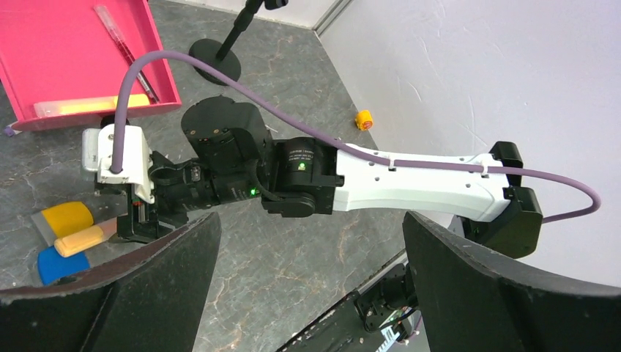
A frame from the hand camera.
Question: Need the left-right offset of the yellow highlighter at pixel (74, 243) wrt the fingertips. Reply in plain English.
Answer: For the yellow highlighter at pixel (74, 243): 27.2 cm to the left.

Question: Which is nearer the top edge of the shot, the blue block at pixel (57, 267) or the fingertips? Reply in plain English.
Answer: The fingertips are nearer the top of the shot than the blue block at pixel (57, 267).

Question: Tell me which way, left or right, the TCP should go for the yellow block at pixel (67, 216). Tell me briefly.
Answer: The yellow block at pixel (67, 216)? left.

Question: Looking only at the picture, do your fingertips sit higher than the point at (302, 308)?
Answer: Yes.

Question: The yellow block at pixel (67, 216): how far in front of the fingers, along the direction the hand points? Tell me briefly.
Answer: Looks like 12.4 cm.

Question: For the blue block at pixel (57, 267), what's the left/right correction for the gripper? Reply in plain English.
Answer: 28.7 cm to the left to line up with the blue block at pixel (57, 267).

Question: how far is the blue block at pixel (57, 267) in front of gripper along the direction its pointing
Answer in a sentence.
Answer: I'd say 6.6 cm.

